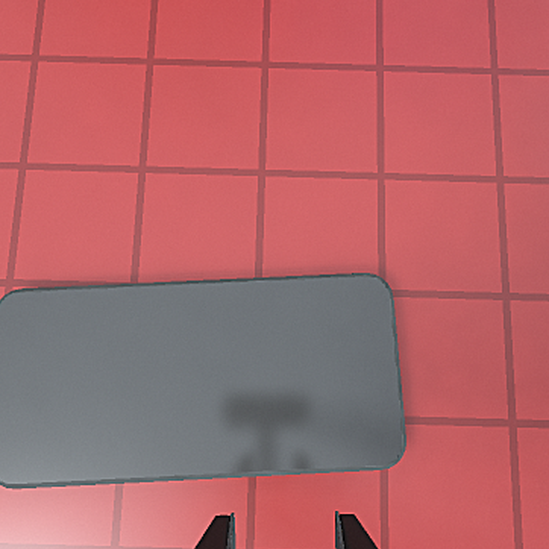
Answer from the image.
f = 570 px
Query: gripper pushed 20cm where it points... still short of the phone at (194, 381)? Answer in JSON.
Result: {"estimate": false}
Query: Pixel (234, 64): how far in front of the fingers, along the direction the hand points (centimetres)? Answer in JSON.
Result: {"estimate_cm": 16.3}
Query: What advance is still needed to bring the fingertips level with pixel (523, 79) (centimetres)? Answer in JSON.
Result: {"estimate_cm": 16.3}
Query: Which direction, left or right, aligns the end effector with the phone at (194, 381)? Answer in JSON.
Result: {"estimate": "left"}
Query: Tell me which way, left or right, the TCP should go for pixel (234, 64). Answer in JSON.
Result: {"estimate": "left"}
Query: Left or right: which way must the jaws travel to line up with pixel (523, 79)? Answer in JSON.
Result: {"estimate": "right"}
